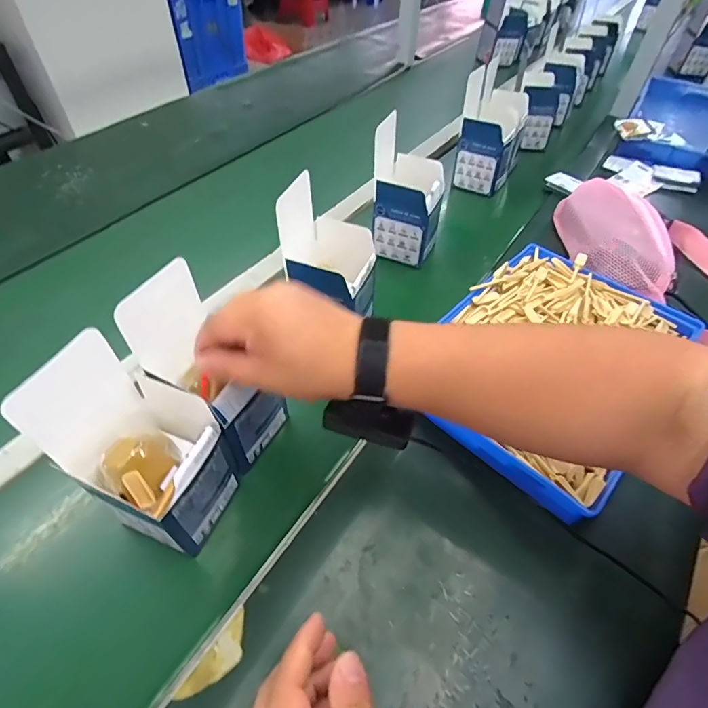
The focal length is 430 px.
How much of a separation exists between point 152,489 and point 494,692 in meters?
0.303

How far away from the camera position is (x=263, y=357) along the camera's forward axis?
30.0 centimetres

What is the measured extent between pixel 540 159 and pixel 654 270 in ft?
1.566

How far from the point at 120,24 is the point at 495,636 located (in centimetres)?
228.8

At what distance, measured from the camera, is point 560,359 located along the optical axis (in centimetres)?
27.2

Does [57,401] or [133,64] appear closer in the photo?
[57,401]

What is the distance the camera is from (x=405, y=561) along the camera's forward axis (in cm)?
37.6

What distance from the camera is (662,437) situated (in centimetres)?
26.7

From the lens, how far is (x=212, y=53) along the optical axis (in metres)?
2.045

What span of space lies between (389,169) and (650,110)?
33.52 inches

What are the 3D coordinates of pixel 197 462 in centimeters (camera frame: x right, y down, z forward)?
(-12.2, 8.4, 33.4)

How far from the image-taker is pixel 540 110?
852 millimetres

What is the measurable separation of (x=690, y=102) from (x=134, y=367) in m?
1.361

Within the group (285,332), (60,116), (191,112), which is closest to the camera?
(285,332)

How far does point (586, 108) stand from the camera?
3.319 ft

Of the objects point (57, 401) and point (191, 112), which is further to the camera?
point (191, 112)

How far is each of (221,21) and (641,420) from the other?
2450 mm

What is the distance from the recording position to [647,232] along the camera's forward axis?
582mm

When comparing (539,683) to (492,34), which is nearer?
(539,683)

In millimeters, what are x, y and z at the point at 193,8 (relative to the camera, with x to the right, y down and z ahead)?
(-691, -1489, 1854)

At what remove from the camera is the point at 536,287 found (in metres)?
0.546

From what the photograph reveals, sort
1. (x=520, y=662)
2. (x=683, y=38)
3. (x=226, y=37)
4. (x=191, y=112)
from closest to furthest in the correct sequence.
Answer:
(x=520, y=662) < (x=191, y=112) < (x=683, y=38) < (x=226, y=37)

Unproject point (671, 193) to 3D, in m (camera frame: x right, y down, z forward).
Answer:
(0.587, -0.297, 0.797)
